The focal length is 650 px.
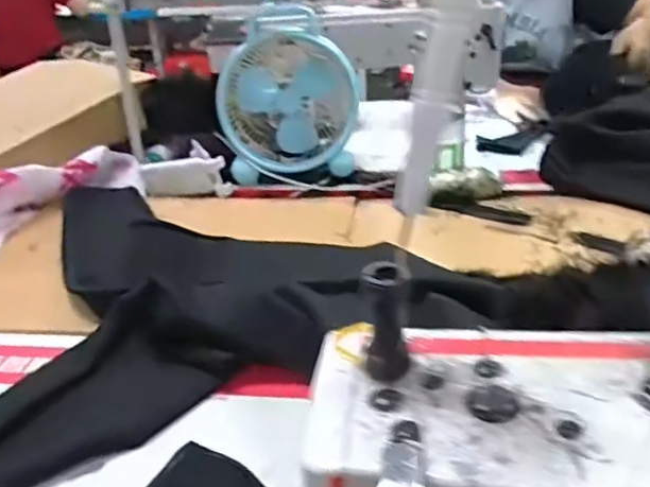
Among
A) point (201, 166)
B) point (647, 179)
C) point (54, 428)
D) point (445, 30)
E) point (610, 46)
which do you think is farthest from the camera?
point (610, 46)

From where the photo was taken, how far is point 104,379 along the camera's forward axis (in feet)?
1.910

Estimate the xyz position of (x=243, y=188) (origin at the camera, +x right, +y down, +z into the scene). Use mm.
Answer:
(-128, -87, 1010)

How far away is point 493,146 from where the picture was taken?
3.612 feet

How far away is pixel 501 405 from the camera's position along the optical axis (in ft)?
0.718

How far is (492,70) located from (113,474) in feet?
3.012

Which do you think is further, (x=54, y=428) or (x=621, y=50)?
(x=621, y=50)

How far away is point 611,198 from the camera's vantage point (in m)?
0.891

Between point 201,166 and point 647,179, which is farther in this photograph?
point 201,166

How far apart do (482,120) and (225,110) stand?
1.602ft

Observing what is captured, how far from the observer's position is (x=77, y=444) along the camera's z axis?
54.1 centimetres

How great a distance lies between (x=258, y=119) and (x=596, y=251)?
0.549 m

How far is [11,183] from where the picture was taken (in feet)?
2.938

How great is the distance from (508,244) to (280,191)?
38.4 cm

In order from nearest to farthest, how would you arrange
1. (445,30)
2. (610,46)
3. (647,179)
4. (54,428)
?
1. (54,428)
2. (647,179)
3. (445,30)
4. (610,46)

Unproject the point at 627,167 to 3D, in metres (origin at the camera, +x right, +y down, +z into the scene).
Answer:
(0.421, -0.107, 0.908)

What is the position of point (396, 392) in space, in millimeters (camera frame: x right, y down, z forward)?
(25, 52, 230)

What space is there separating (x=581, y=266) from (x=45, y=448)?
525 millimetres

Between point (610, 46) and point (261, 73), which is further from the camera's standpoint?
point (610, 46)

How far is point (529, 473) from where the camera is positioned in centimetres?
19.6

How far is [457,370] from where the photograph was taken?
0.776ft

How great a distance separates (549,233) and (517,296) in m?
0.277

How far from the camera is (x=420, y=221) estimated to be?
32.25 inches
